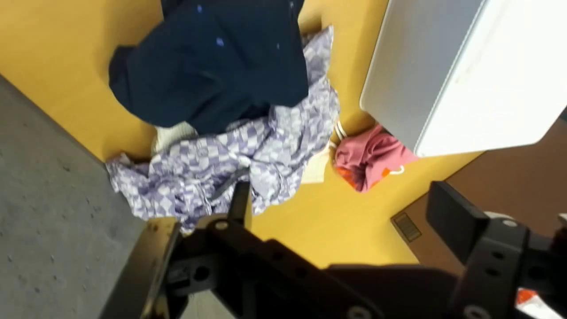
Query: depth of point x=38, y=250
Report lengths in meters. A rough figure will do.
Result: 0.34
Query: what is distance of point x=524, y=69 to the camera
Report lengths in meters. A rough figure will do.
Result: 0.45
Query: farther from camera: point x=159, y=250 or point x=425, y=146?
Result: point x=425, y=146
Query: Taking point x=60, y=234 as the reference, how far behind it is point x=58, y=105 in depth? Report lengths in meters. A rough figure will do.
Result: 0.07
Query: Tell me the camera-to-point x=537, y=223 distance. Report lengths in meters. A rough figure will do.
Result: 0.69
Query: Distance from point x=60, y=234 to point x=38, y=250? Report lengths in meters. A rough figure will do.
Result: 0.04
